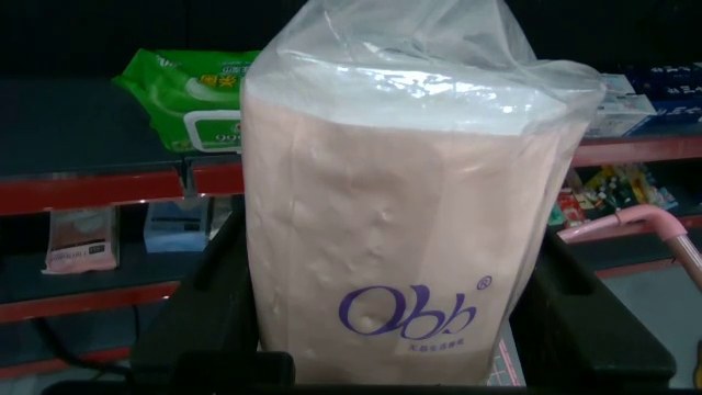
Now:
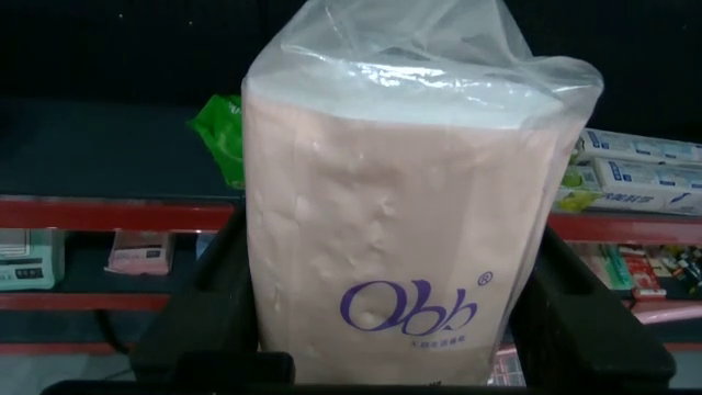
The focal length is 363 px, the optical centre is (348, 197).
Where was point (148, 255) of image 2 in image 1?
[91, 251]
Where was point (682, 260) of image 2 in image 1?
[601, 192]
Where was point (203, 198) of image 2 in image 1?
[142, 164]
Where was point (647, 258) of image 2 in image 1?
[574, 194]
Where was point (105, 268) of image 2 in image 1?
[43, 271]
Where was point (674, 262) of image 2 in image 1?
[594, 195]
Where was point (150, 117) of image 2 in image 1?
[72, 90]
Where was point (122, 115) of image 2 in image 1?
[37, 90]
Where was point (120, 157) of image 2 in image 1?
[42, 132]
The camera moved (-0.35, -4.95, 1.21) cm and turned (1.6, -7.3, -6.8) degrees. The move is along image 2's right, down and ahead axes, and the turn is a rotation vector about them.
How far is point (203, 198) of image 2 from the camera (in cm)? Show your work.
Same point in image 1: (142, 164)
Lens distortion: small
Without the rotation = (142, 164) rotated by (-1.6, 7.3, 6.8) degrees = (204, 156)
Parallax in y = 156 − 198 = -42 px
Pixels from centre = 156 − 197 = -41 px
Depth = (focal length × move down − pixels from centre × move ahead) ÷ parallax = (363 × (-4.95) − (-41) × 1.21) ÷ (-42) = (-1796.85 − (-49.61)) ÷ (-42) = -1747.24 ÷ (-42) = 41.6 cm
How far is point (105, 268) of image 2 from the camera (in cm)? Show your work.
Same point in image 1: (43, 271)
Lens distortion: small
Without the rotation = (43, 271) rotated by (-1.6, 7.3, 6.8) degrees = (107, 243)
Parallax in y = 243 − 268 = -25 px
Pixels from centre = 243 − 197 = 46 px
Depth = (focal length × move down − pixels from centre × move ahead) ÷ parallax = (363 × (-4.95) − 46 × 1.21) ÷ (-25) = (-1796.85 − 55.66) ÷ (-25) = -1852.51 ÷ (-25) = 74.1 cm
